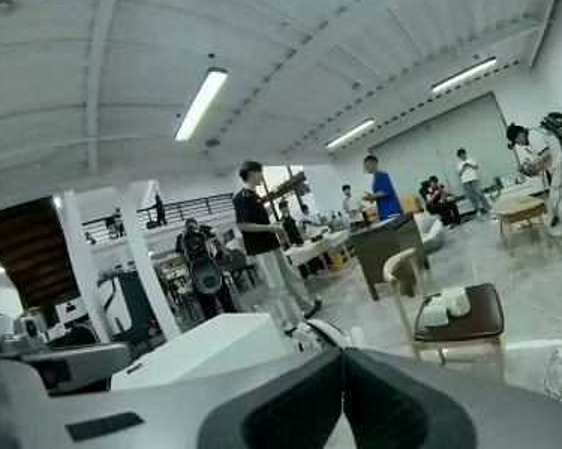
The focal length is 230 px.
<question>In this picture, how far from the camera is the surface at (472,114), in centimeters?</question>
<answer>330.5 centimeters</answer>
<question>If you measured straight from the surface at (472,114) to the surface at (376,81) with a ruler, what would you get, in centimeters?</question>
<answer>232.5 centimeters</answer>
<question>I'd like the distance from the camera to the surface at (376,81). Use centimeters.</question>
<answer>315.0 centimeters</answer>
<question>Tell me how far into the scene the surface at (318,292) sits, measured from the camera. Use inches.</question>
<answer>130.2 inches</answer>
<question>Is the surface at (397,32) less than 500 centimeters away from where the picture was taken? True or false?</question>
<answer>true</answer>
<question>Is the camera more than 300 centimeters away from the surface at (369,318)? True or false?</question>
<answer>false</answer>
